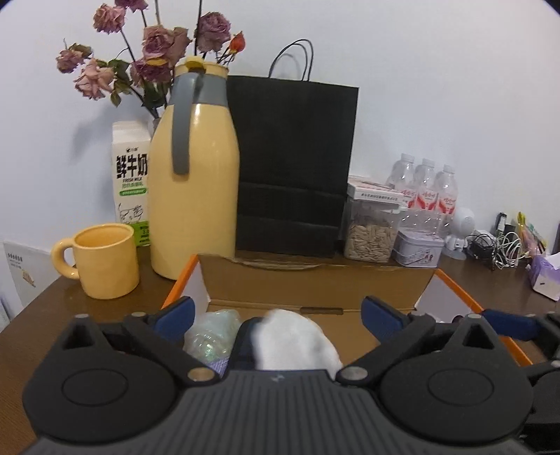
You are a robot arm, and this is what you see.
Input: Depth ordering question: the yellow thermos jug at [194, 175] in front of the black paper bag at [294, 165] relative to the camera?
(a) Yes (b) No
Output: (a) Yes
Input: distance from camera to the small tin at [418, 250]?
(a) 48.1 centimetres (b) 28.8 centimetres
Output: (a) 48.1 centimetres
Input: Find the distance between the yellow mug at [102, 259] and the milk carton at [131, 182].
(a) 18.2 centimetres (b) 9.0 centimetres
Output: (a) 18.2 centimetres
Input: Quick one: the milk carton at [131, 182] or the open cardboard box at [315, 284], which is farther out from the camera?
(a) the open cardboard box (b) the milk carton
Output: (b) the milk carton
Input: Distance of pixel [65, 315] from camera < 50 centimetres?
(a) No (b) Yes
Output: (b) Yes
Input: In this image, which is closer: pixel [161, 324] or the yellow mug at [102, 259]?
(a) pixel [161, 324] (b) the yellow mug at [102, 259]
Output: (a) pixel [161, 324]
